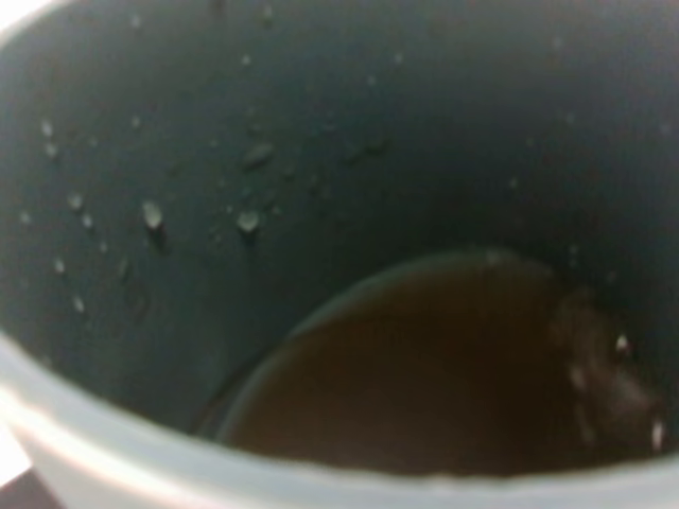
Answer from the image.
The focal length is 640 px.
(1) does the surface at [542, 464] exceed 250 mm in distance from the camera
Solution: No.
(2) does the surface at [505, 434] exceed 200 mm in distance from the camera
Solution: No.
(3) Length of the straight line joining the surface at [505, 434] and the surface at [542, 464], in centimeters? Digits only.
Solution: 0.9
